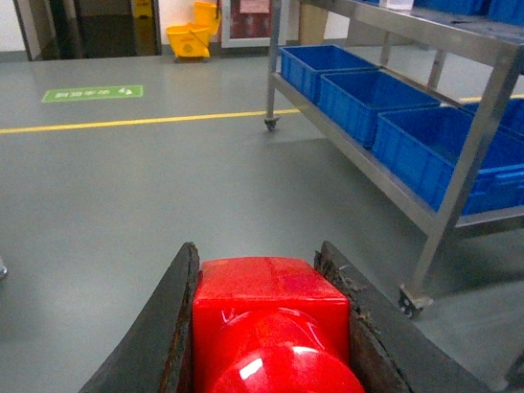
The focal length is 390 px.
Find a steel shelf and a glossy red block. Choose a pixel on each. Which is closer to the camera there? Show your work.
Steel shelf: pixel (408, 30), depth ≈ 113.2 cm
Glossy red block: pixel (270, 312), depth ≈ 7.7 cm
Comparison: 7.7 < 113.2
Closer: glossy red block
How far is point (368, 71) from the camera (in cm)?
186.8
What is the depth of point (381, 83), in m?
1.82
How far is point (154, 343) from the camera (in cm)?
6.5
